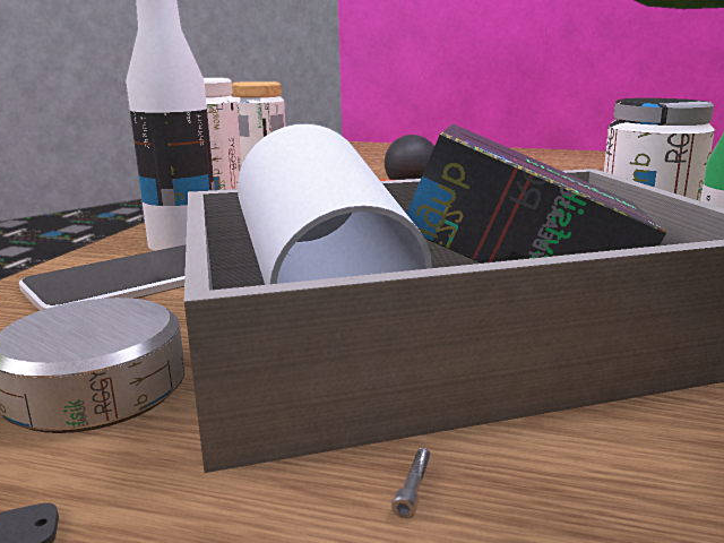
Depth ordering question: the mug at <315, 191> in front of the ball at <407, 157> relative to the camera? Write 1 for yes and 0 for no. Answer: 1
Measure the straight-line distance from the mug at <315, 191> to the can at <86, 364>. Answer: Roughly 4.9 in.
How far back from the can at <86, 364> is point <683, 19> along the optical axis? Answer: Roughly 26.7 in.
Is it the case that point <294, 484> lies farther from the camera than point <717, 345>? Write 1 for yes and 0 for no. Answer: 0
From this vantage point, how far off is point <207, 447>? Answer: Roughly 10.5 in.
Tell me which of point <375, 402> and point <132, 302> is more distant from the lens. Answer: Point <132, 302>.
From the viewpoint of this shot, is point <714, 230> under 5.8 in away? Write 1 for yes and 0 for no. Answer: 0
